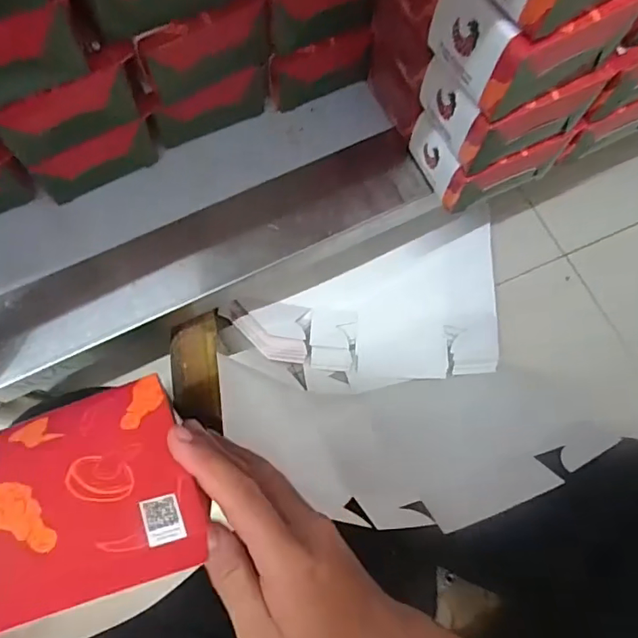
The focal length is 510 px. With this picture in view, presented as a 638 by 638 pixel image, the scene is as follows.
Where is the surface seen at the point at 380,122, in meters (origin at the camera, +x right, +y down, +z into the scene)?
(0.064, -0.206, 0.550)

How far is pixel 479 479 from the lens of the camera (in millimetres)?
464

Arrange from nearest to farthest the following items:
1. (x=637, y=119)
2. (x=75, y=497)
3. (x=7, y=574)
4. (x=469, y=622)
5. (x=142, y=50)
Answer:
(x=7, y=574), (x=75, y=497), (x=142, y=50), (x=469, y=622), (x=637, y=119)

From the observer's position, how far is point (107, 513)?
24.6 cm

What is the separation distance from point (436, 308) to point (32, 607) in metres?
0.54

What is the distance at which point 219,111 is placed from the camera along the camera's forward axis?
51.8 centimetres

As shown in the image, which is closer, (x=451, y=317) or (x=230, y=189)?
(x=230, y=189)

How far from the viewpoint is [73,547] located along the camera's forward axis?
0.758 ft

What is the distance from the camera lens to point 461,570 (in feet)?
1.65

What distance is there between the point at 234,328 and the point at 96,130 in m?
0.29

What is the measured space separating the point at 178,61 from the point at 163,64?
0.01 m

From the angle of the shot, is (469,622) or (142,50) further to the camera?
(469,622)

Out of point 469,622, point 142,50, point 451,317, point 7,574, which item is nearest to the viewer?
point 7,574

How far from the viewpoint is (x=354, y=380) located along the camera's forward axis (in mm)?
642

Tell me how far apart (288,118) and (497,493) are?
41.7 cm

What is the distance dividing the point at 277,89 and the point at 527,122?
24.6 centimetres

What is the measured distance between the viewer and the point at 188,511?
0.26 meters

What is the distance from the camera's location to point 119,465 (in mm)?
267

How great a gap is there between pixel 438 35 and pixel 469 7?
36mm

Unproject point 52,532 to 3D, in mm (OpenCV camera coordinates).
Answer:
(-127, 102, 234)

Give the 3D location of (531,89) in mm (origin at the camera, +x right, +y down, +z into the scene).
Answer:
(149, -161, 375)

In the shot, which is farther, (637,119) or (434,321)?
(434,321)

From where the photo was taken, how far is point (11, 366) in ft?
1.48
